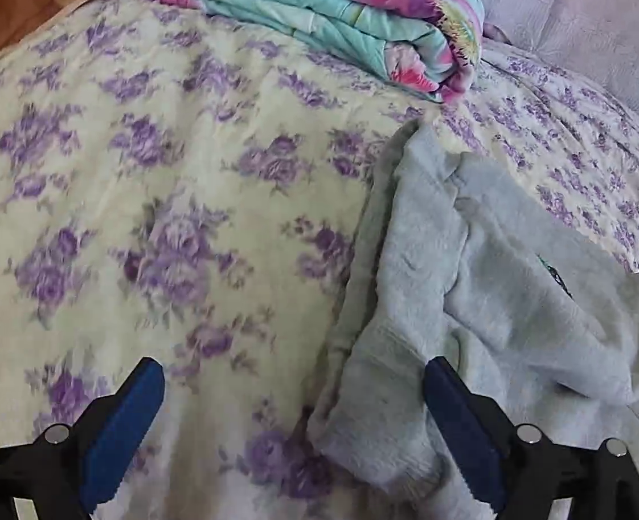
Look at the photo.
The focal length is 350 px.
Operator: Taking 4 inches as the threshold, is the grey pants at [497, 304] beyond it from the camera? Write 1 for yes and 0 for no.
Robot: 1
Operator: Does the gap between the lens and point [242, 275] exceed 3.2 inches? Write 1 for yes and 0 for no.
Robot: 1
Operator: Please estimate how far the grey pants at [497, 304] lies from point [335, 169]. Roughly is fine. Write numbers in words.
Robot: Five inches.
